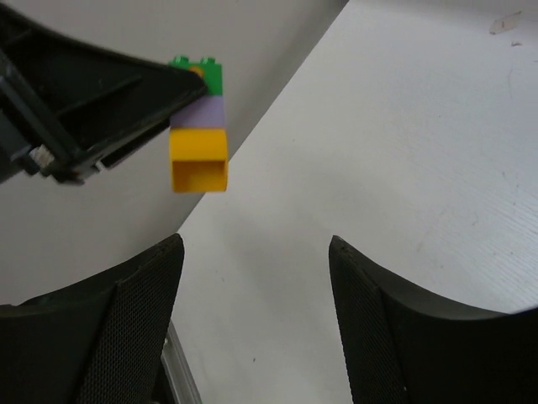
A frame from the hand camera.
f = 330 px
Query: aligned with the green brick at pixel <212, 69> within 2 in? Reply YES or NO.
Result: YES
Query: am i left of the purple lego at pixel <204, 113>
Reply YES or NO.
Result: NO
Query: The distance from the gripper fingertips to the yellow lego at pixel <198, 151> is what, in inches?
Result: About 2.6 in
